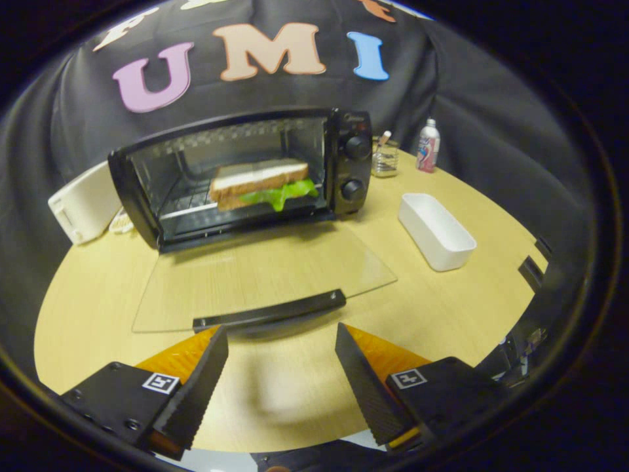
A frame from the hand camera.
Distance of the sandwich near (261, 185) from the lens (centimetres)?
23 cm.
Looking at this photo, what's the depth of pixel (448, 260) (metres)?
0.25 m.
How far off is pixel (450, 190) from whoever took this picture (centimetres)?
51 cm.
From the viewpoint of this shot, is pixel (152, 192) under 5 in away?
No.
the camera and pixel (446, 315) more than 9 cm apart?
Yes.
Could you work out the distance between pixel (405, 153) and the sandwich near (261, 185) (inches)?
31 in.
